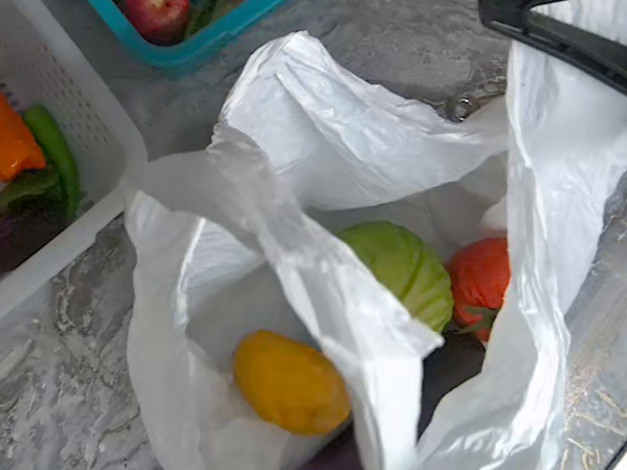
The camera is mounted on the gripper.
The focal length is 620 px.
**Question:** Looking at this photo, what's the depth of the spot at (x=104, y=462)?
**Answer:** 44.3 cm

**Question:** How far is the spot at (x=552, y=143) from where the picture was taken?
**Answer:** 22.4 cm

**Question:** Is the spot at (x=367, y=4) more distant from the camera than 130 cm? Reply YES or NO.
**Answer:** NO

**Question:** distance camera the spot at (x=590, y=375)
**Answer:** 51.3 cm

